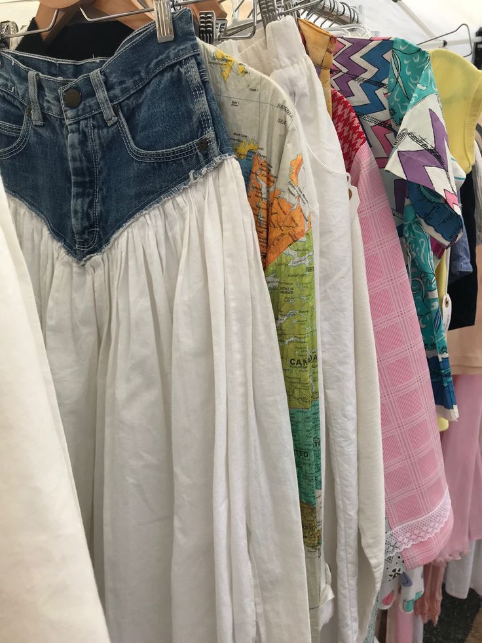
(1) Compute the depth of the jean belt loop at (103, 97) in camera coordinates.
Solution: approx. 868 mm
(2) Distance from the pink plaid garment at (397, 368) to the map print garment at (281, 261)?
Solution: approx. 261 mm
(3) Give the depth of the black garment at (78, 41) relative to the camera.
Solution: approx. 988 mm
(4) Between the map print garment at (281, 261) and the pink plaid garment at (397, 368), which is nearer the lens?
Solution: the map print garment
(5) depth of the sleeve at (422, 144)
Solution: approx. 900 mm
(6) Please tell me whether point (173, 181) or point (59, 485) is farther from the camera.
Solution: point (173, 181)
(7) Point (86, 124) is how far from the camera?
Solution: approx. 887 mm
